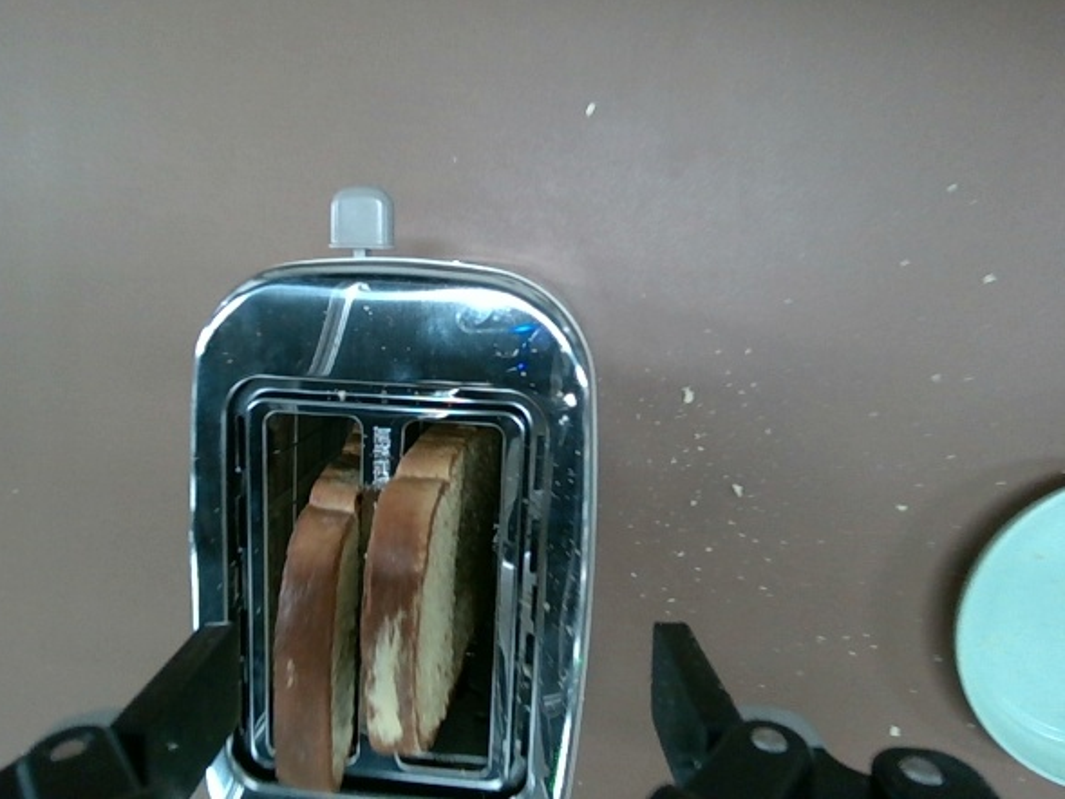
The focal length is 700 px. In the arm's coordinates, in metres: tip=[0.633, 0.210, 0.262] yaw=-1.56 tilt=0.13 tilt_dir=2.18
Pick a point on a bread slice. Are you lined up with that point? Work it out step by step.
Bread slice: pixel (427, 555)
Where the gripper would land: (495, 487)
Error right in the image ~ -0.015 m
Error up in the image ~ -0.003 m
Image right, in the arm's axes = (cos(yaw), sin(yaw)) = (cos(-1.56), sin(-1.56)) = (0.011, -1.000)
Image up, in the arm's axes = (-sin(yaw), cos(yaw)) = (1.000, 0.011)
Move = error right * image right + error up * image up = -0.015 * (0.011, -1.000) + (-0.003) * (1.000, 0.011) = (-0.003, 0.015) m
Goal = tip + move = (0.633, 0.210) + (-0.003, 0.015) = (0.630, 0.225) m
Distance to move = sqrt((-0.003)**2 + 0.015**2) = 0.015 m
Lined up (within 0.02 m)? 0.015 < 0.02, so yes
